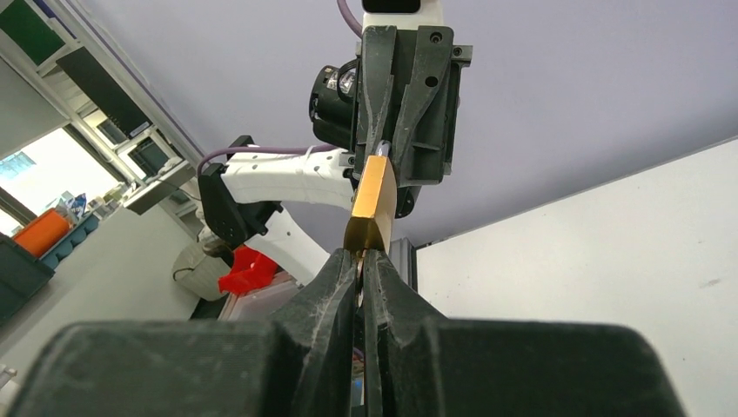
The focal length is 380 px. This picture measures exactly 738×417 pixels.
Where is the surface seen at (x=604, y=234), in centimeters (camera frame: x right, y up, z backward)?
(40.8, -4.9, -63.7)

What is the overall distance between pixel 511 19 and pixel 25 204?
9.452 ft

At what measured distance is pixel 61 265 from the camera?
2.139 metres

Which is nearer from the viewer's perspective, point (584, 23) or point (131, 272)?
point (584, 23)

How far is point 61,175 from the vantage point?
2525 mm

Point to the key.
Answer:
(358, 270)

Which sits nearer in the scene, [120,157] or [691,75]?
[691,75]

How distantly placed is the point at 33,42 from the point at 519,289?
3.066m

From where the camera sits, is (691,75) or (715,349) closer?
(715,349)

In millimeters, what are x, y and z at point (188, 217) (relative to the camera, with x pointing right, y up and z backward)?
(-1428, -89, -3005)

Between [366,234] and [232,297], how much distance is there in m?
1.090

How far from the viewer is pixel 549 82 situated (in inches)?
26.38

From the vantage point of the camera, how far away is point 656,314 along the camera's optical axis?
50.0 centimetres

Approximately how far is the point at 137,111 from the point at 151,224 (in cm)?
220.7

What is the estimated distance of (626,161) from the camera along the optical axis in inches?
29.36

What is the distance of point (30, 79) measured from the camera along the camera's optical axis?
243.7 cm

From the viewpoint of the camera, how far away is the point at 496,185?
2.624ft

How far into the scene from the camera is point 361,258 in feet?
0.422
